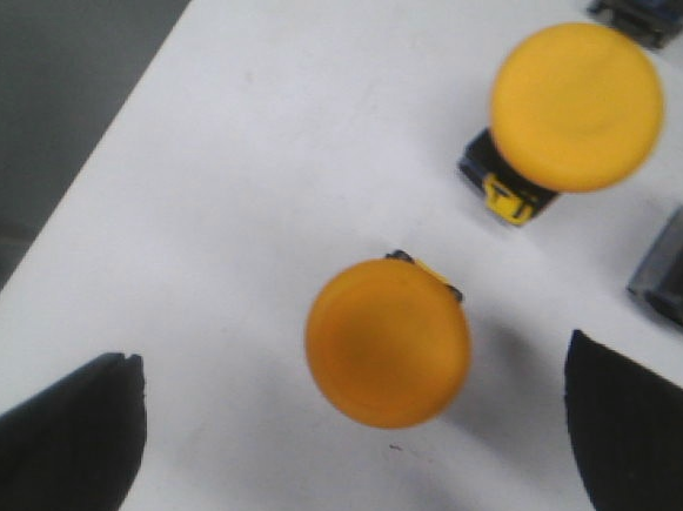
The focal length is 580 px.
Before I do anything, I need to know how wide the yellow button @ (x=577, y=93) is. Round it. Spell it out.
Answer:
Four centimetres.
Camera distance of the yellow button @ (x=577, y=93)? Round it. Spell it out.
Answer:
Thirteen centimetres.
